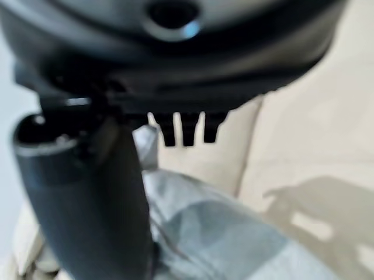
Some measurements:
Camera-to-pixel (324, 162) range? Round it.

30 cm.

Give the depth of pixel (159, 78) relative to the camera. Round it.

5 cm.

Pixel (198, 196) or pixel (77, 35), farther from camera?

Pixel (198, 196).

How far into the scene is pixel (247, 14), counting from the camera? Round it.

4 cm.

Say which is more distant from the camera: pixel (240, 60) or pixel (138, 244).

Pixel (138, 244).

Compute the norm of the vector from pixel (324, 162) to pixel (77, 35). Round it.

37 cm.

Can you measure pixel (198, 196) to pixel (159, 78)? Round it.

9 cm.

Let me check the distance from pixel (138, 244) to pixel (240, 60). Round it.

9 cm.

